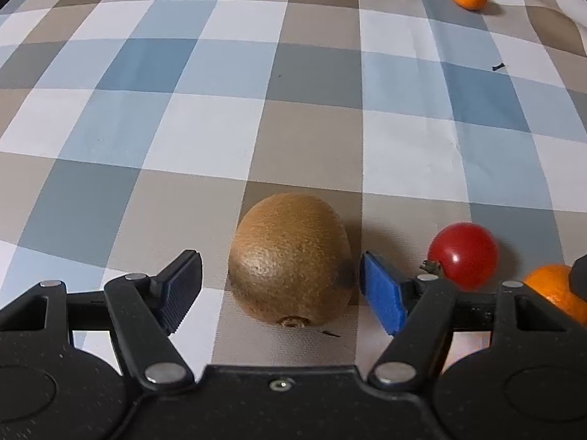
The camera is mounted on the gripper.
To touch the brown kiwi and then the red tomato located at (463, 255), should the gripper travel to the left or right?
right
If a finger tracing straight across the picture must touch the brown kiwi before the red tomato located at (463, 255), does it start from the left or right?
left
